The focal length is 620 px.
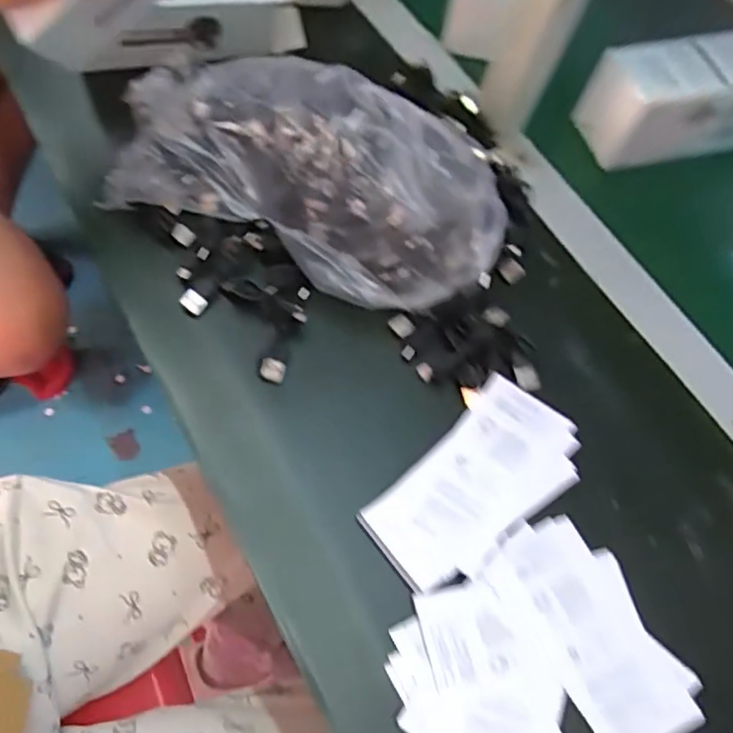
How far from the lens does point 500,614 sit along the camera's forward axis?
0.344 metres

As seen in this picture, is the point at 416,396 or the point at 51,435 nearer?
the point at 416,396

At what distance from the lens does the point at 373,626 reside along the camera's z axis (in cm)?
35.4

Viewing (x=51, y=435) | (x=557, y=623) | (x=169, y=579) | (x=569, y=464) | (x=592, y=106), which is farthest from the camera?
(x=51, y=435)

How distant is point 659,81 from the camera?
0.506m

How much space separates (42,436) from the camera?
3.612 feet

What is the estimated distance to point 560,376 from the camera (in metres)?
0.430

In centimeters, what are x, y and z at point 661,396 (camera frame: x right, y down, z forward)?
(19.0, 2.3, 44.0)

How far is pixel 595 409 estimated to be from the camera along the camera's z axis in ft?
1.391

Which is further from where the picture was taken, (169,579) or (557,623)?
(169,579)

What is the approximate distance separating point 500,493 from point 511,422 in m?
0.047

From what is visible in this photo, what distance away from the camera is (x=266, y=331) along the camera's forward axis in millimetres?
415

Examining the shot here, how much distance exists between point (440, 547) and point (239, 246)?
24.0cm

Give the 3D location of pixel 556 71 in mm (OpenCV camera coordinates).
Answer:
(132, -210, 503)

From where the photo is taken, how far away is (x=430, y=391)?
0.414 meters

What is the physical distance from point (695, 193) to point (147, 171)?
522mm

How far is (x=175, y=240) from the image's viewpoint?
1.444 feet

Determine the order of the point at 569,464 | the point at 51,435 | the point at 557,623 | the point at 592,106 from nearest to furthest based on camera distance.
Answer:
the point at 557,623 → the point at 569,464 → the point at 592,106 → the point at 51,435

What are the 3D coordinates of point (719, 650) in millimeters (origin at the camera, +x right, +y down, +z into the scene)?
(194, 160, 361)

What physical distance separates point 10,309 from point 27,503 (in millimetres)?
266

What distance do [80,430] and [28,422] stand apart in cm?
10.1

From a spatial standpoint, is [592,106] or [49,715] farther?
[592,106]

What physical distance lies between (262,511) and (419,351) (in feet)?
0.480
